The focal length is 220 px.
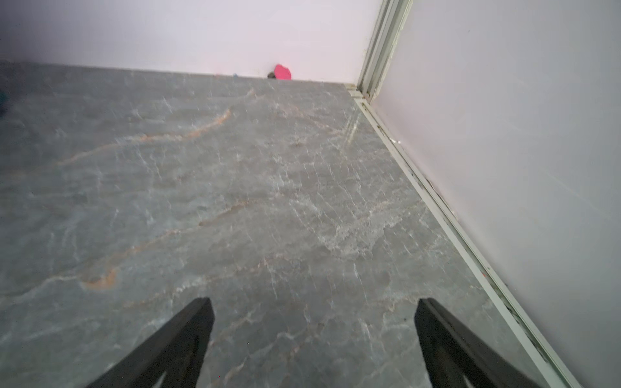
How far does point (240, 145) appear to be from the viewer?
26.5cm

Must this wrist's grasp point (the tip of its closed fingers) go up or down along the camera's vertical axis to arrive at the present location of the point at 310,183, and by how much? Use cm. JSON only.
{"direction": "up", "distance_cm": 5.7}

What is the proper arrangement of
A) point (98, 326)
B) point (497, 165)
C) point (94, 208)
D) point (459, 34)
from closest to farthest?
1. point (98, 326)
2. point (94, 208)
3. point (497, 165)
4. point (459, 34)

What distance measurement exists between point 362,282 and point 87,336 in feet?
0.62

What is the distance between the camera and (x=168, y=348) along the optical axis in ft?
0.24

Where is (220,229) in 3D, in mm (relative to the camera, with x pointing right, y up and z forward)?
(-81, -33, 194)

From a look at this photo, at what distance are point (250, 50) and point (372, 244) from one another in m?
0.34

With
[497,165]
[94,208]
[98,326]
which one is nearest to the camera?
[98,326]

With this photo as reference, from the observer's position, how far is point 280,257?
0.619 feet

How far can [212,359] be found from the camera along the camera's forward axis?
0.453 ft

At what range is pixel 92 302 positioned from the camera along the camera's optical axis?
14.5cm

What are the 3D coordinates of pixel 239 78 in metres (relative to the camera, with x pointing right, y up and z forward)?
(-0.121, 0.173, 0.364)

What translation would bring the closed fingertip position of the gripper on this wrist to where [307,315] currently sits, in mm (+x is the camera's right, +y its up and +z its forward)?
(-4, -38, 69)

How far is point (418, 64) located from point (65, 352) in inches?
18.82

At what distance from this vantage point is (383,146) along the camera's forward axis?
1.068ft

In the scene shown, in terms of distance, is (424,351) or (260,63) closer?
(424,351)

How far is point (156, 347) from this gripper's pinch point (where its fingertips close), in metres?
0.06

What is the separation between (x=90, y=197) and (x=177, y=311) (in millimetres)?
129

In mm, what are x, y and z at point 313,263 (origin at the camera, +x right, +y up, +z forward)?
(2, -61, 191)

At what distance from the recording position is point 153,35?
311 mm

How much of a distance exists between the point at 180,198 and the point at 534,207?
354 mm

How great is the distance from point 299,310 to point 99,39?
1.366 ft

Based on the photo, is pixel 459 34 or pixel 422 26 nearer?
pixel 459 34

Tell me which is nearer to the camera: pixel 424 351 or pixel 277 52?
pixel 424 351

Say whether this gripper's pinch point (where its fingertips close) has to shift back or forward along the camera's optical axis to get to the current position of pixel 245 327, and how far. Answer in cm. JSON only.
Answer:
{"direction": "forward", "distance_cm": 5.7}

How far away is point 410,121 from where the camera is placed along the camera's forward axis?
14.47 inches

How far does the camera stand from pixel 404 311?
17.9 centimetres
